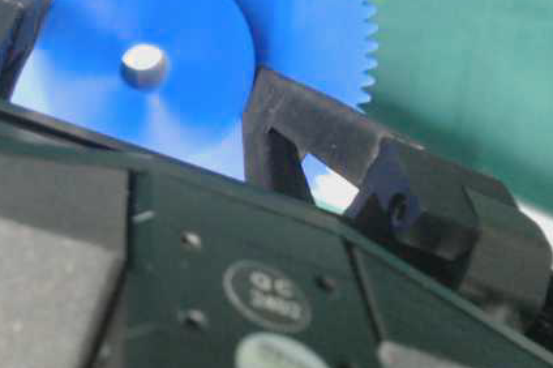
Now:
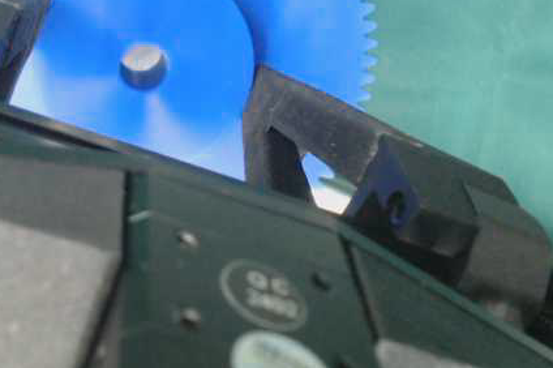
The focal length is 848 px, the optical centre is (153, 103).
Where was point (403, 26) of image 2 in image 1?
out of view
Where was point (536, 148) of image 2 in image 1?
[522, 85]
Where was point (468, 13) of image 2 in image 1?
out of view
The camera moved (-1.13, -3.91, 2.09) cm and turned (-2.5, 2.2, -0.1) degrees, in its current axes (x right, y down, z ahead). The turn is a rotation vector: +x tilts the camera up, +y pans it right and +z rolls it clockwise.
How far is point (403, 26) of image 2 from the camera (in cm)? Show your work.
Match in image 1: out of view, so can't triangulate
Estimated depth ≈ 31.1 cm
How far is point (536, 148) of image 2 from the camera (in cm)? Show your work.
Match in image 1: (522, 85)
Lens distortion: small
Corrected for the turn = (522, 85) rotated by (2.5, -2.2, 0.1) degrees = (485, 49)
Disparity in y = 49 − 148 = -99 px
Pixels from centre = 49 − 103 = -54 px
Depth = (focal length × move down − pixels from centre × move ahead) / disparity = (848 × (-3.91) − (-54) × 2.09) / (-99) = (-3315.68 − (-112.86)) / (-99) = -3202.82 / (-99) = 32.4 cm
